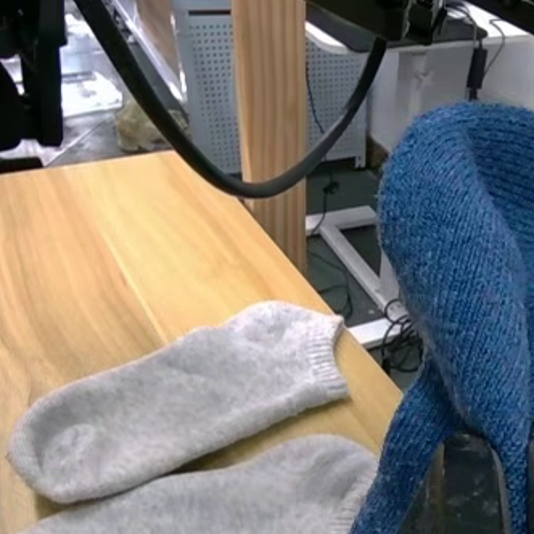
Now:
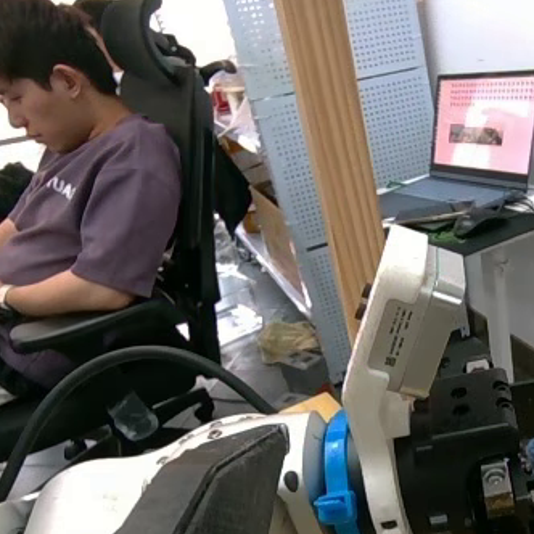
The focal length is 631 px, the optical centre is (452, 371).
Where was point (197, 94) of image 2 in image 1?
out of view
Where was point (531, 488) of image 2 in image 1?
moved
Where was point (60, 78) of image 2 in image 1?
out of view
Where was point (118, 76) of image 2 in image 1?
out of view
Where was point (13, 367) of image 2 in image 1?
out of view
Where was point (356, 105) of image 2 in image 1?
out of view
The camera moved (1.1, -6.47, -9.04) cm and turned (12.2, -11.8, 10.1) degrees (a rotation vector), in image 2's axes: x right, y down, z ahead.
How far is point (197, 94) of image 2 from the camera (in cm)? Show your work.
Same point in image 1: out of view, so can't triangulate
Estimated depth ≈ 117.5 cm
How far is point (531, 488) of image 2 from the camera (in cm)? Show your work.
Same point in image 1: it moved, so can't triangulate
Estimated depth ≈ 20.6 cm
